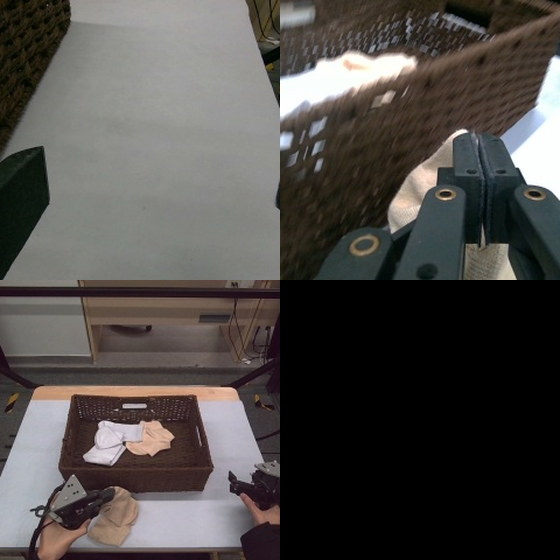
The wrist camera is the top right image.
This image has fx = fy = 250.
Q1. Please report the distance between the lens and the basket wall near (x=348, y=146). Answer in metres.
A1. about 0.123 m

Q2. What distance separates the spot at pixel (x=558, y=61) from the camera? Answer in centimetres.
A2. about 44.5 cm

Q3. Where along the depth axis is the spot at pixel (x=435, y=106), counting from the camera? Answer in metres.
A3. about 0.156 m

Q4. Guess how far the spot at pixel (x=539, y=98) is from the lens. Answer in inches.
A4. about 12.8 in

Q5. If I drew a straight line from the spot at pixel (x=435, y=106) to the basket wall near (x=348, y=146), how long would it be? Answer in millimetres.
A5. about 59 mm

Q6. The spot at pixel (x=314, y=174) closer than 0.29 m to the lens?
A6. yes

